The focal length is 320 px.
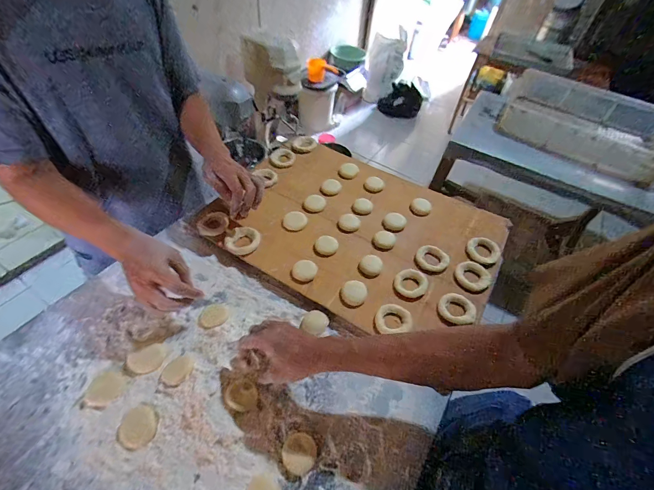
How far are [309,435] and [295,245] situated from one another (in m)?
0.326

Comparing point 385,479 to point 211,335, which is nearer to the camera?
point 385,479

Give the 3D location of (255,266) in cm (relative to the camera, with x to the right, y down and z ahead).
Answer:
(-13.9, 4.1, 61.4)

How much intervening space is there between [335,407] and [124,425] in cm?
29.9

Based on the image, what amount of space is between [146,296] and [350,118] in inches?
99.14

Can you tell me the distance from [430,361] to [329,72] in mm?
2491

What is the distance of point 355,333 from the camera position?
55.7 cm

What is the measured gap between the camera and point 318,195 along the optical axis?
0.738 meters

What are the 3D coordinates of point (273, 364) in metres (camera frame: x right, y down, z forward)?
(-0.073, 0.164, 0.437)

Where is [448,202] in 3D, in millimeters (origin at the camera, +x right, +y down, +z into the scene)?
(290, -103, 759)

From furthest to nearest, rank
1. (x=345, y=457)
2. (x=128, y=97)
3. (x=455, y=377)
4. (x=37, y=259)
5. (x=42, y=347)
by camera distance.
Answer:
(x=37, y=259) > (x=128, y=97) > (x=42, y=347) > (x=345, y=457) > (x=455, y=377)

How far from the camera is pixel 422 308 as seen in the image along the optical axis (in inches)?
22.62

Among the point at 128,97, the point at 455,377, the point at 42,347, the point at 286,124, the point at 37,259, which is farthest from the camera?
the point at 286,124

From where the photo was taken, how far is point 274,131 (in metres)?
2.198

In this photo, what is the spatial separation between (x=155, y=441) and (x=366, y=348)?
314 millimetres

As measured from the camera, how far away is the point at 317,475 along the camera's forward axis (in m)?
0.431

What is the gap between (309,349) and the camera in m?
0.434

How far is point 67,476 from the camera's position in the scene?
41.0cm

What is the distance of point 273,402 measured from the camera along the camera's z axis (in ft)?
1.583

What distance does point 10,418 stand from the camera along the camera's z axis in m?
0.444

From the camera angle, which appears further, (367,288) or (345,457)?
(367,288)

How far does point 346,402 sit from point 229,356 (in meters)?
0.195

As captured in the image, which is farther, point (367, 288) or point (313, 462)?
point (367, 288)
